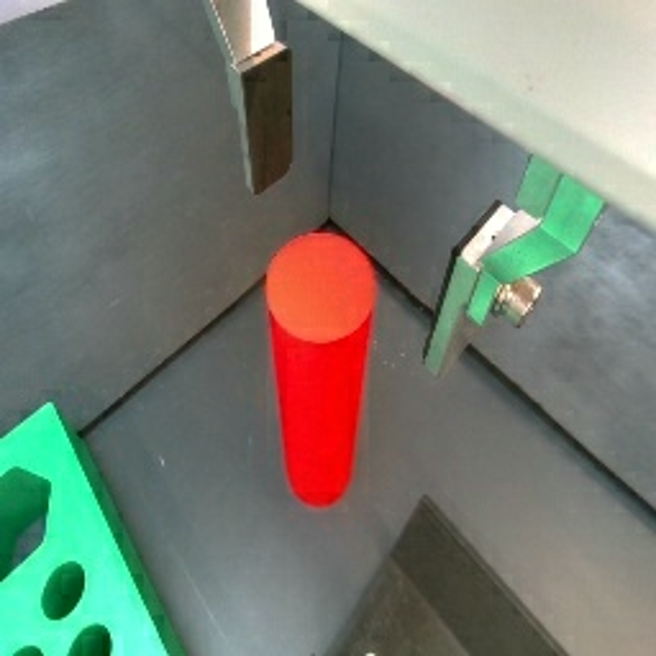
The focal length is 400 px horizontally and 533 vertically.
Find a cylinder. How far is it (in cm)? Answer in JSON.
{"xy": [319, 288], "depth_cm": 18.0}
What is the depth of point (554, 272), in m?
0.309
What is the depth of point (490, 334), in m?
0.331
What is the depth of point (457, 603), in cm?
24.1
